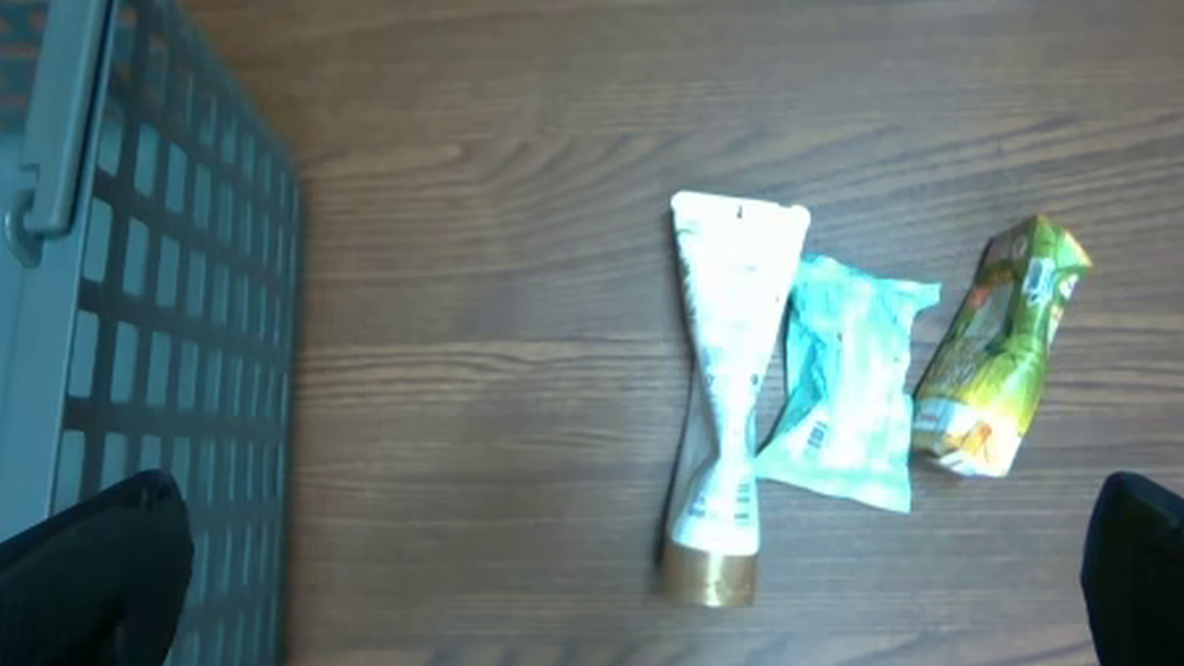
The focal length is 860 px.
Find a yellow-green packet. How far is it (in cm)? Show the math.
Position in the image: (982, 377)
Opposite edges: (945, 467), (1057, 226)
Apparent span = sqrt((1057 - 945)^2 + (467 - 226)^2) = 266 px
Actual span: about 13.7 cm
Depth = focal length * actual span / apparent span = 860 * 13.7 / 266 = 44.3 cm
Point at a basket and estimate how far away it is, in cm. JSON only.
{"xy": [43, 217], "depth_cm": 22.3}
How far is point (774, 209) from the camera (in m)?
0.481
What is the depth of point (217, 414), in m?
0.356
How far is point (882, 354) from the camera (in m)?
0.451
